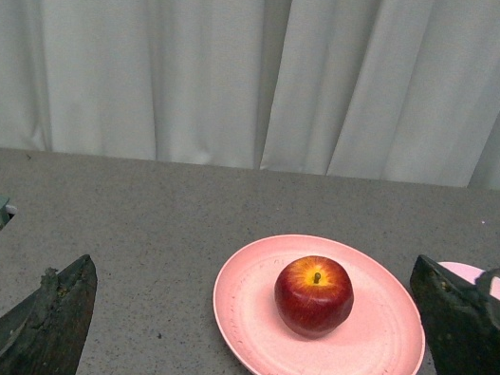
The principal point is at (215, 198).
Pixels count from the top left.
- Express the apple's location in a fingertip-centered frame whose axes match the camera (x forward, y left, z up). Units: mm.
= (275, -88, -71)
